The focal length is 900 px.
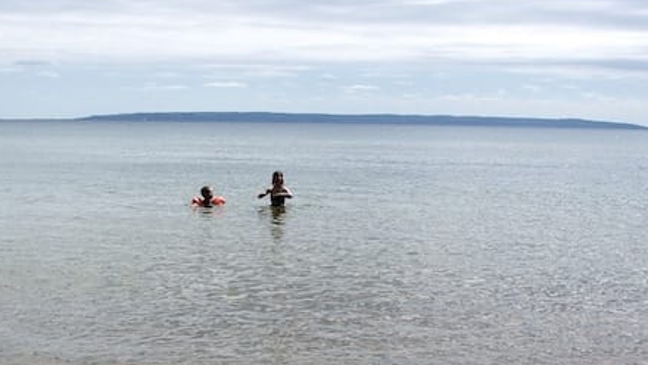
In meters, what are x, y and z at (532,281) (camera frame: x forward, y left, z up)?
(23.01, -5.22, -2.51)

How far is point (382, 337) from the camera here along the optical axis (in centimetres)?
1658

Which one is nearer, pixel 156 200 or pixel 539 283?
pixel 539 283

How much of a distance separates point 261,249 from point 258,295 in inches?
274

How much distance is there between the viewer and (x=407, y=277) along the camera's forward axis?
22914 mm

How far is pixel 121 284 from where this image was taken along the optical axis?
68.1ft

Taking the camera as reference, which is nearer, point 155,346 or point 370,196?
point 155,346

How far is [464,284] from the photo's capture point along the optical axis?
72.7 feet

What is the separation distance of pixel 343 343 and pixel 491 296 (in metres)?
5.90

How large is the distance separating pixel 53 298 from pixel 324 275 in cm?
685

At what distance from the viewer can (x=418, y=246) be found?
94.3 feet

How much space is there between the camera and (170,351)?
49.6 feet

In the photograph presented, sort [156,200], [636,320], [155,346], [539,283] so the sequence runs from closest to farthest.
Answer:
[155,346] < [636,320] < [539,283] < [156,200]

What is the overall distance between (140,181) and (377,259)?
36.6 metres

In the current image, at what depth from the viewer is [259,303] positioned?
18983 mm

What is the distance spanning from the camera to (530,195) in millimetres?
54196

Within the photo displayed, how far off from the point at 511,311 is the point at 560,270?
624 centimetres

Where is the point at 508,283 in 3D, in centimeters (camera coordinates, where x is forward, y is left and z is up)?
(2260, -456, -250)

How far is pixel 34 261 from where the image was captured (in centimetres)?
2402

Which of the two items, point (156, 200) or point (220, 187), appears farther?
point (220, 187)

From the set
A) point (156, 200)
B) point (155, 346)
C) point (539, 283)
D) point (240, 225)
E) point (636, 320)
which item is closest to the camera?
point (155, 346)

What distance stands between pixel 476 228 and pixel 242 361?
2080cm

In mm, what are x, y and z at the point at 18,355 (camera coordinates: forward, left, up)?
(14668, 5111, -2900)
